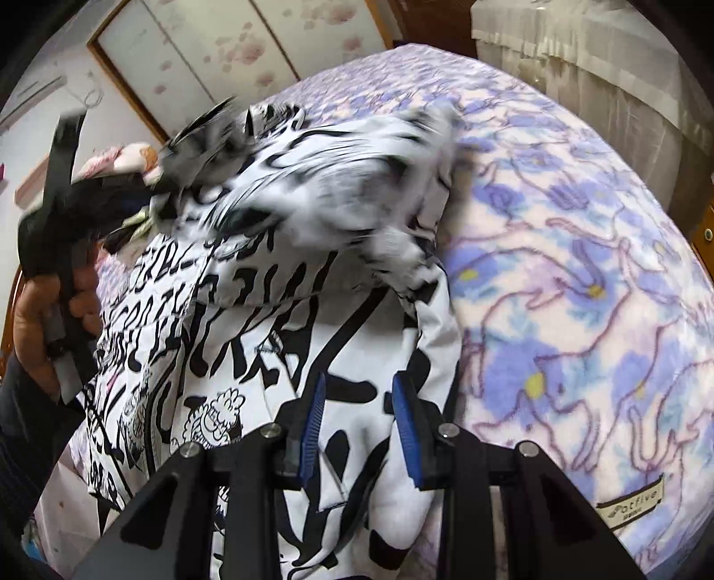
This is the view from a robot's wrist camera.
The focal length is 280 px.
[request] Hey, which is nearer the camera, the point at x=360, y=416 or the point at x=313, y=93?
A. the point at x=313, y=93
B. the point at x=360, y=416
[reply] B. the point at x=360, y=416
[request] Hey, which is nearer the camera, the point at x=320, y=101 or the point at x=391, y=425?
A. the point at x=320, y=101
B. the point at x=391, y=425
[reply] B. the point at x=391, y=425
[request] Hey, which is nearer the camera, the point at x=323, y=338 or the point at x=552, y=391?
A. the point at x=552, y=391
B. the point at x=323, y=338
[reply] A. the point at x=552, y=391
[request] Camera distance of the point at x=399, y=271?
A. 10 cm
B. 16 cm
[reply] B. 16 cm
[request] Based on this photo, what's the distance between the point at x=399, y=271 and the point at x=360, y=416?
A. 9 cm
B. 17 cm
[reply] A. 9 cm
